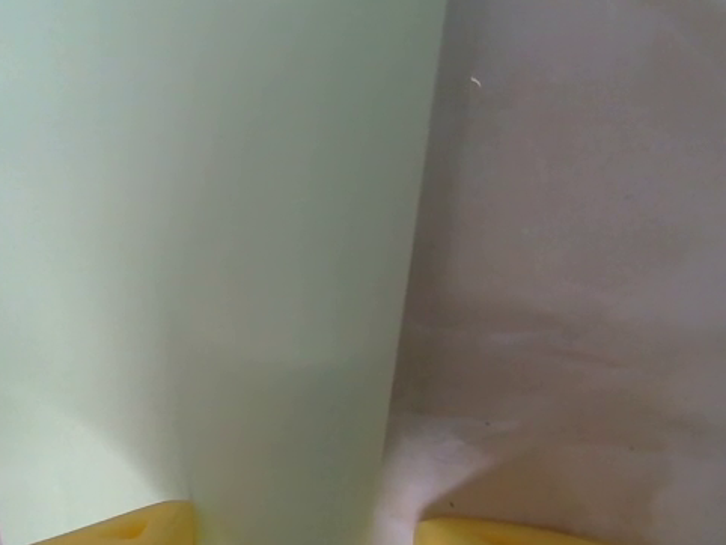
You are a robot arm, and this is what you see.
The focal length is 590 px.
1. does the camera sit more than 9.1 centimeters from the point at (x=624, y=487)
No.
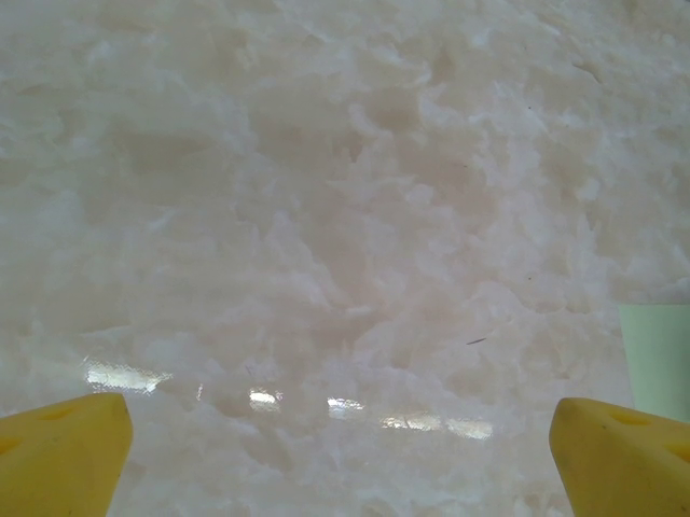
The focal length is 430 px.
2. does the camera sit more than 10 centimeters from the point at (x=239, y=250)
Yes.
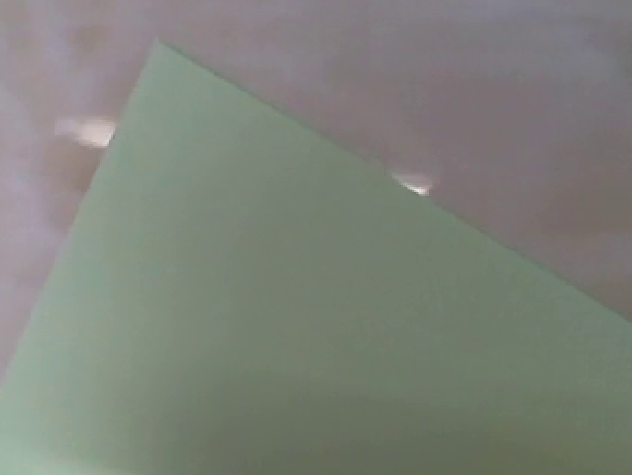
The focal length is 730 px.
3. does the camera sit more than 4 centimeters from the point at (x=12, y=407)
Yes.
